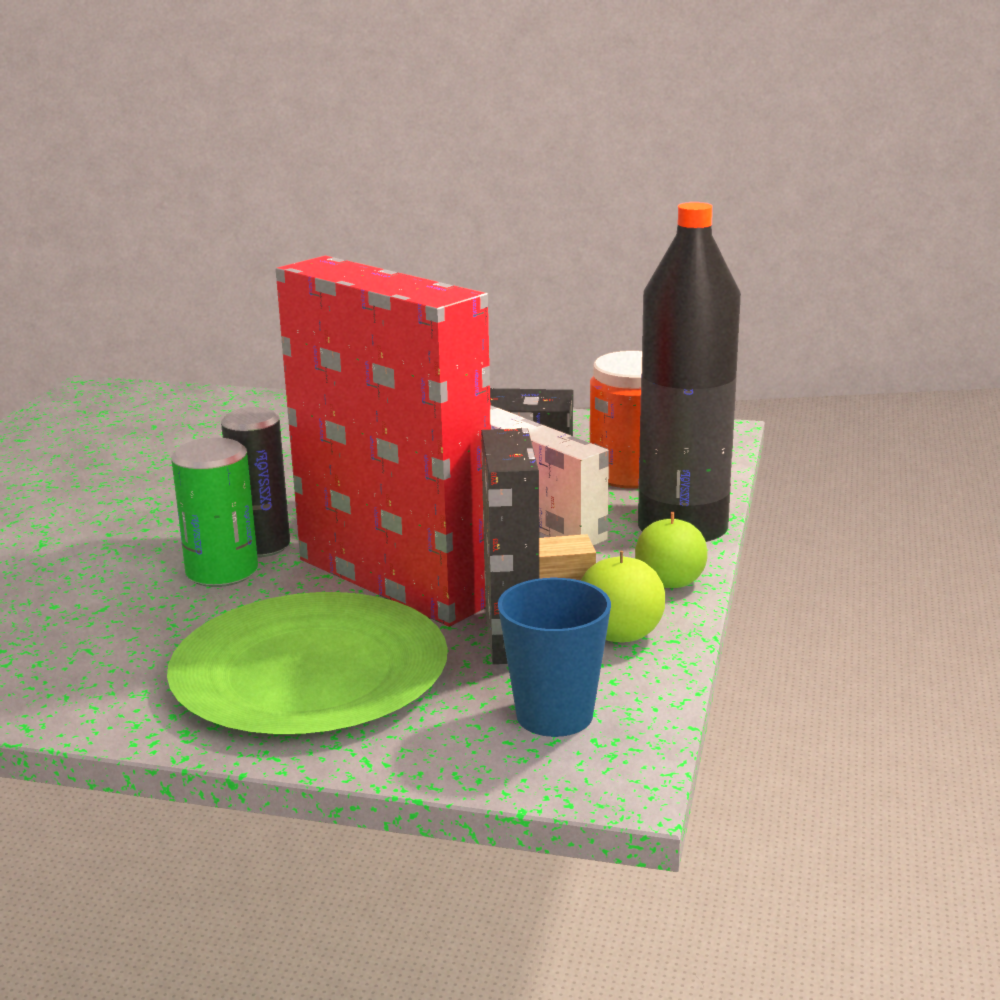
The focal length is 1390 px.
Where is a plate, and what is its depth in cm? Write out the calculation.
Pixel: (307, 662)
Opposite edges: (167, 678), (446, 647)
Size in the image = sqrt((446 - 167)^2 + (678 - 647)^2) = 281 px
Actual size: about 22.0 cm
Depth = focal length * actual size / size in the image = 1390 * 22.0 / 281 = 108.8 cm
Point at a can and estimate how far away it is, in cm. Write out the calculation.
Pixel: (263, 474)
Opposite edges: (248, 407), (263, 556)
Size in the image = sqrt((263 - 248)^2 + (556 - 407)^2) = 150 px
Actual size: about 14.0 cm
Depth = focal length * actual size / size in the image = 1390 * 14.0 / 150 = 129.7 cm
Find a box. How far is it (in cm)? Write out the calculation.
Pixel: (388, 430)
Opposite edges: (381, 269), (389, 599)
Size in the image = sqrt((389 - 381)^2 + (599 - 269)^2) = 330 px
Actual size: about 28.6 cm
Depth = focal length * actual size / size in the image = 1390 * 28.6 / 330 = 120.5 cm
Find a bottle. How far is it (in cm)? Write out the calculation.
Pixel: (689, 381)
Opposite edges: (641, 370), (736, 373)
Size in the image = sqrt((736 - 641)^2 + (373 - 370)^2) = 95 px
Actual size: about 8.6 cm
Depth = focal length * actual size / size in the image = 1390 * 8.6 / 95 = 125.8 cm
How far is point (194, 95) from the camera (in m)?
3.413
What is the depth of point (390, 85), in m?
3.443
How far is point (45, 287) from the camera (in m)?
3.570
